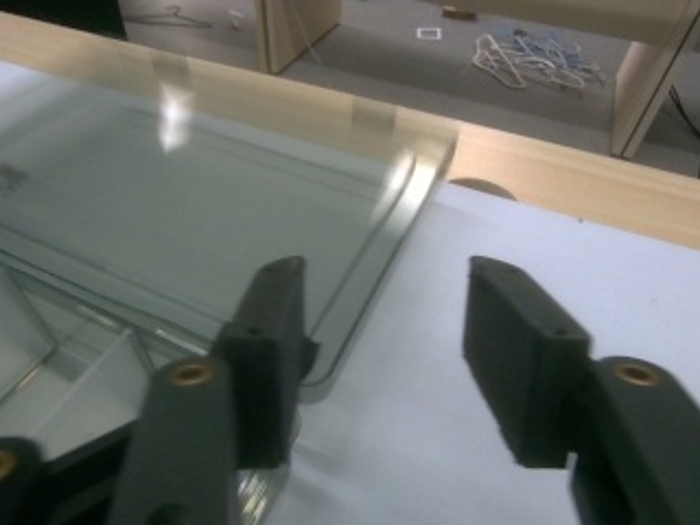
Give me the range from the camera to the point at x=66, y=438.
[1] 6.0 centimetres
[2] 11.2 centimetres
[2] 11.2 centimetres

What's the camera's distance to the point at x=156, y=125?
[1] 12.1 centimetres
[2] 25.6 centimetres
[2] 25.6 centimetres

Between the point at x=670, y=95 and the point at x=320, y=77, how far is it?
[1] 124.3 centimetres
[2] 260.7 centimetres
[1] 124.3 centimetres

